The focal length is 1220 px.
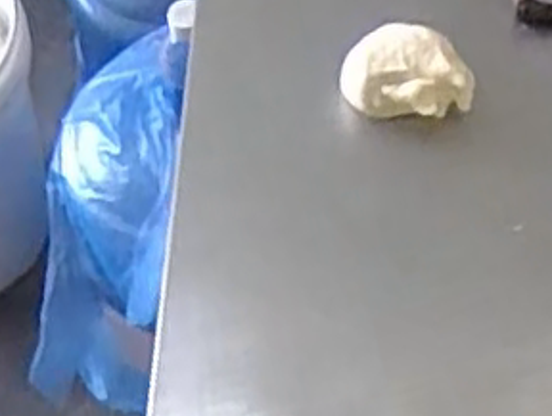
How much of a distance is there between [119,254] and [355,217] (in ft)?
1.738

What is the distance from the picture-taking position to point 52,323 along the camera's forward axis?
1212 mm

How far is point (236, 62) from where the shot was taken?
77.1cm

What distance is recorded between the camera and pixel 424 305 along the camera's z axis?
573mm

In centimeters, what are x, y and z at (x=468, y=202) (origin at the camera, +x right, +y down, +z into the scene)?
(9.6, -0.3, 60.8)

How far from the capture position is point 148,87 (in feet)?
3.722

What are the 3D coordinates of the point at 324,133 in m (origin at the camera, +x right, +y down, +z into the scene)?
(0.026, -0.039, 0.641)

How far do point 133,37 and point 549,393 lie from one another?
78.7 cm

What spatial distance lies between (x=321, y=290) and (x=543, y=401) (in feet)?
0.373

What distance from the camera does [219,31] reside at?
78.3 cm

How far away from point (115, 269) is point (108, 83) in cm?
19.3

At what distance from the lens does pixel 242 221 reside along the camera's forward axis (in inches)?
23.78

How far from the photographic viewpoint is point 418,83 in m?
0.609

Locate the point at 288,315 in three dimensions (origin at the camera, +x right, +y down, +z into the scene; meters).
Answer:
(0.006, 0.050, 0.566)

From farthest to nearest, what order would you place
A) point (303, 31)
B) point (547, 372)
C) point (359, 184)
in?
1. point (303, 31)
2. point (359, 184)
3. point (547, 372)

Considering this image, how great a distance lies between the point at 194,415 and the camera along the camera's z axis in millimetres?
524

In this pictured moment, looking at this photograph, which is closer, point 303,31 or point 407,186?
point 407,186

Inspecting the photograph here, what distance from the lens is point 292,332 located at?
1.836ft

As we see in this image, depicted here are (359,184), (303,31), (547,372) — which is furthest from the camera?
(303,31)

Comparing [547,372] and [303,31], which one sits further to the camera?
[303,31]

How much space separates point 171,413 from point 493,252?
0.177 m

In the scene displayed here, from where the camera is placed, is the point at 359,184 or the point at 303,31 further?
the point at 303,31

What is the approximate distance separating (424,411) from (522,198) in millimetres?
128
